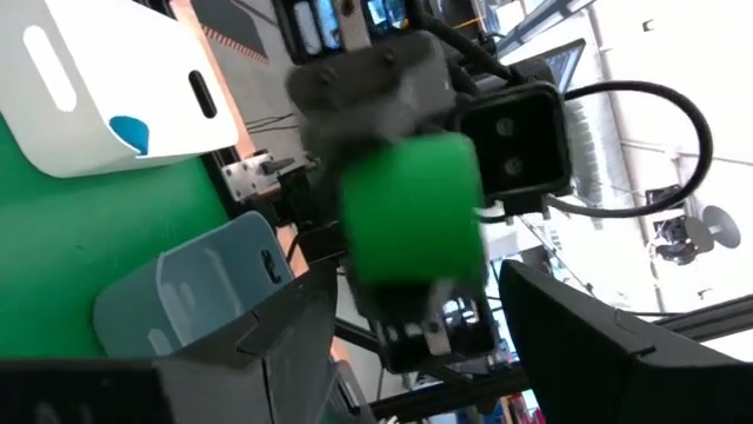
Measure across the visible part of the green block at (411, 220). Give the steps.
True span ≈ 3.5 cm
Edge pixels: (409, 139), (414, 283)
Apparent span = √((414 − 409)² + (283 − 139)²) = 144 px
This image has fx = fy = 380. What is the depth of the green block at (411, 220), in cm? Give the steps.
Depth = focal length × true span ÷ apparent span = 380 × 3.5 ÷ 144 = 9.2 cm
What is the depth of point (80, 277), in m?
0.293
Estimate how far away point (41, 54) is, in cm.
25.8
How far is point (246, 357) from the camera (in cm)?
5.7
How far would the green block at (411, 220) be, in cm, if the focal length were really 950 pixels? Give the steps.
Depth = focal length × true span ÷ apparent span = 950 × 3.5 ÷ 144 = 23.1 cm
